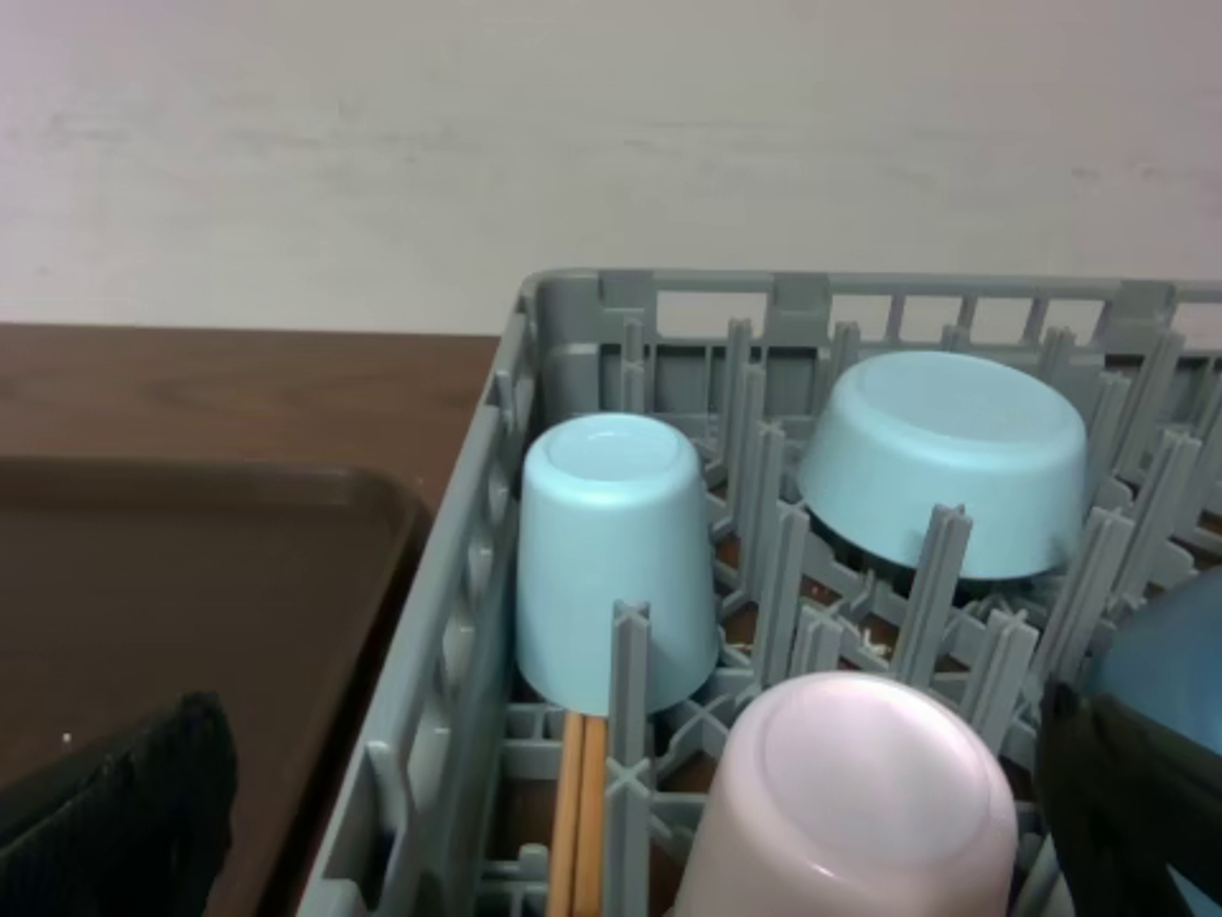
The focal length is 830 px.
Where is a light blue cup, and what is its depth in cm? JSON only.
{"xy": [614, 531], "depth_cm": 25.0}
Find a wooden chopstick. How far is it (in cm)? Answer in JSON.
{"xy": [568, 780], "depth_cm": 26.2}
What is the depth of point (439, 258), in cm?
59.2
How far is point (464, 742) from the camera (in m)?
0.232
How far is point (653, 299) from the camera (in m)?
0.445
